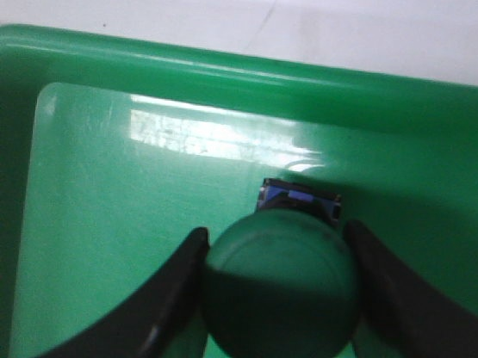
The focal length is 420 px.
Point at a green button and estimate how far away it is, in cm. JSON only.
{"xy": [282, 284], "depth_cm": 9.9}
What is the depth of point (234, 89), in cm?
16.4
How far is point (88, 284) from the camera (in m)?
0.197
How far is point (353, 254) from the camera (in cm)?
9.9
